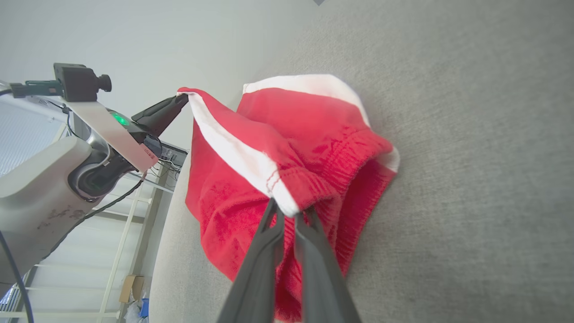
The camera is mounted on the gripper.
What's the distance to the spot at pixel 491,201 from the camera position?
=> Approximately 9.0 cm.
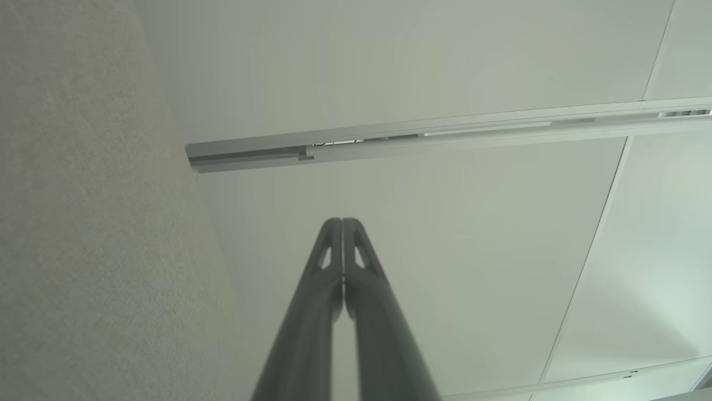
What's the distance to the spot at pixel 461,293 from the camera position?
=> Approximately 91.8 cm.
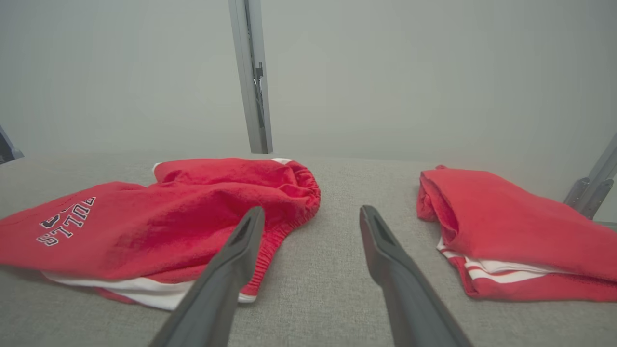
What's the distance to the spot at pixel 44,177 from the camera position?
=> Approximately 37.5 cm.
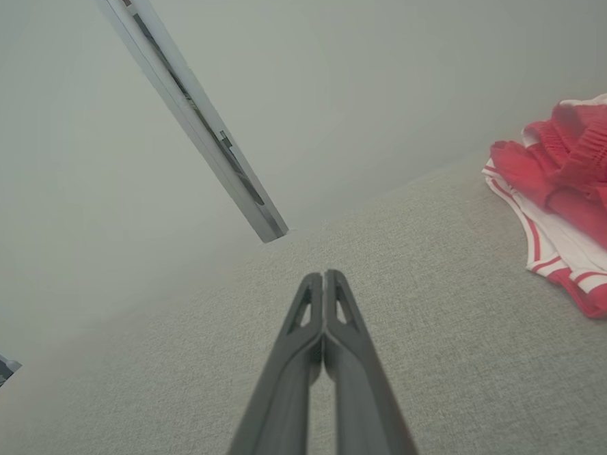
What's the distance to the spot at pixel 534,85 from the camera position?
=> Approximately 61.2 cm.
